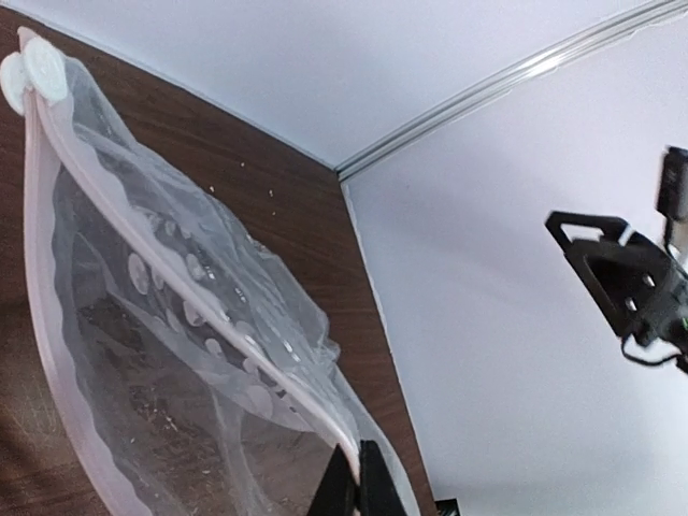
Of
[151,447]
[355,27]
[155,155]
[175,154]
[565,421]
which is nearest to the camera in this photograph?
[151,447]

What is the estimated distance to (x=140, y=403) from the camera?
23.2cm

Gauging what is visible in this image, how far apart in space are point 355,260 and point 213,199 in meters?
0.301

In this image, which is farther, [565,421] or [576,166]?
[576,166]

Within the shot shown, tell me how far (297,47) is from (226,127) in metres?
0.156

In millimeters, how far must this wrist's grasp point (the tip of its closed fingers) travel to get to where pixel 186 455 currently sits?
224

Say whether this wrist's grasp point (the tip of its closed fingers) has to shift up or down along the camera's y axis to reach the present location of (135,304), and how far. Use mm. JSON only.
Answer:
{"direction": "up", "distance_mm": 24}

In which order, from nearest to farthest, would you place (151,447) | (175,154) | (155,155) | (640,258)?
(640,258), (151,447), (155,155), (175,154)

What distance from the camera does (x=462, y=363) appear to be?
0.592 m

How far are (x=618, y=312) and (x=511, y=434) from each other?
418 millimetres

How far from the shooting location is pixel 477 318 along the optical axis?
1.949ft

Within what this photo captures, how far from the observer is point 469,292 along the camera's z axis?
609 mm

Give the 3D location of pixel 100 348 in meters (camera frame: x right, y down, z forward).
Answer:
(-0.189, 0.060, 0.221)

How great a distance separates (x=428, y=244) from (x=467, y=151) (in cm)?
19.8

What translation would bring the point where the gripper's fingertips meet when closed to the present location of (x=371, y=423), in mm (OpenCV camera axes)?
(24, 163, 382)

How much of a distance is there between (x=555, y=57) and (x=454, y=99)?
0.234 meters

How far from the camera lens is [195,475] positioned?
240 mm

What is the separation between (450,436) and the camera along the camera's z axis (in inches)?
22.76

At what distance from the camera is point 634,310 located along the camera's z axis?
0.652ft

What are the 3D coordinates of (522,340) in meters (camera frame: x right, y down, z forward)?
(0.281, 0.119, 0.548)

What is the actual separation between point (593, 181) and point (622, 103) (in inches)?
7.05

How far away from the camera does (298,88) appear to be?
0.528 meters

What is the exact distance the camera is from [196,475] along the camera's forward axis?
24.0 cm

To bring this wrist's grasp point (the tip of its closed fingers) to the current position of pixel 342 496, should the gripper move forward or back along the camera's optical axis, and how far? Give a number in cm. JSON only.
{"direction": "back", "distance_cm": 2.8}

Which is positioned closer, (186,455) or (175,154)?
(186,455)

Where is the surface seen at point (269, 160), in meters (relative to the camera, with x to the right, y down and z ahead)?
(-0.129, -0.166, 0.530)

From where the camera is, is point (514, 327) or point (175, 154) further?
point (514, 327)
